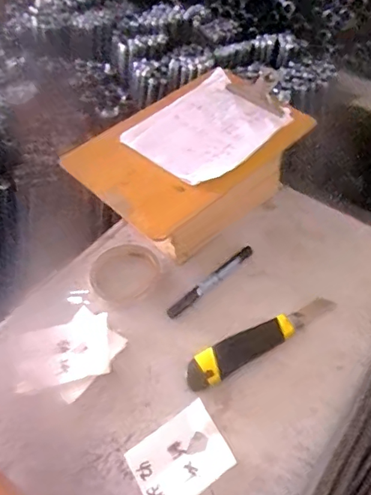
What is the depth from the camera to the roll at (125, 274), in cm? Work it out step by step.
Edge pixels: (89, 273), (161, 273)
True size across the view ≈ 9.4 cm
Size in the image = 161 - 89 = 72 px
Focal length ≈ 480 px
Distance from the camera = focal length * true size / size in the image = 480 * 9.4 / 72 = 62.7 cm
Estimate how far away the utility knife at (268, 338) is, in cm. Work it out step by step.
Edge pixels: (187, 385), (332, 301)
True size across the view ≈ 20.3 cm
Size in the image = sqrt((332 - 187)^2 + (385 - 301)^2) = 168 px
Distance from the camera = focal length * true size / size in the image = 480 * 20.3 / 168 = 58.0 cm
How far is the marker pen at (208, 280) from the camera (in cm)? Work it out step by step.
Edge pixels: (167, 316), (251, 247)
True size across the view ≈ 14.1 cm
Size in the image = sqrt((251 - 167)^2 + (316 - 247)^2) = 109 px
Distance from the camera = focal length * true size / size in the image = 480 * 14.1 / 109 = 62.1 cm
